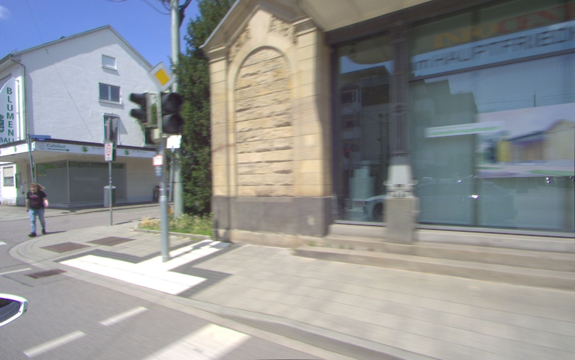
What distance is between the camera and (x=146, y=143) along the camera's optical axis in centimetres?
2667

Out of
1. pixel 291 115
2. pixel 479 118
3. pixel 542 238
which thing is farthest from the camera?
pixel 291 115

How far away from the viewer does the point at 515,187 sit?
4.69m

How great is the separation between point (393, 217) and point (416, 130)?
1.67m

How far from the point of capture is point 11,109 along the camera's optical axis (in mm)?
20273

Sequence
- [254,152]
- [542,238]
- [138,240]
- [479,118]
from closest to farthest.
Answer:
[542,238]
[479,118]
[254,152]
[138,240]

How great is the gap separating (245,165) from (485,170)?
4575mm

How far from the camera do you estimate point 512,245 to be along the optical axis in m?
4.32

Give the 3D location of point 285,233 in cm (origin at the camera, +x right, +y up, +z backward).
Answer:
(-4, -96, -605)

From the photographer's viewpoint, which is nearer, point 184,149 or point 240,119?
point 240,119

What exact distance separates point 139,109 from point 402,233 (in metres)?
5.02

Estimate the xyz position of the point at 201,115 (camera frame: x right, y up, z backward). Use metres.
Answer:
(-2.42, 1.90, -8.27)

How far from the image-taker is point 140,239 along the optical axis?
7.52 metres

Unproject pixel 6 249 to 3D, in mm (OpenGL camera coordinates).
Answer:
(-6837, -1497, -7136)

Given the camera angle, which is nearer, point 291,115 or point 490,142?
point 490,142

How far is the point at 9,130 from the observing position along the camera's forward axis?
66.3 ft

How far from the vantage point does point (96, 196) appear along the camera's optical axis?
1867cm

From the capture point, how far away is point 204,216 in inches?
358

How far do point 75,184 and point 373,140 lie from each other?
1758 cm

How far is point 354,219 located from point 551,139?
3.44 meters

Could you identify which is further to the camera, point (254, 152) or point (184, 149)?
point (184, 149)

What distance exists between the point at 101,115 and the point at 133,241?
2120cm

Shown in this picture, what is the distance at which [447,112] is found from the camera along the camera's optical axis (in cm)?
517
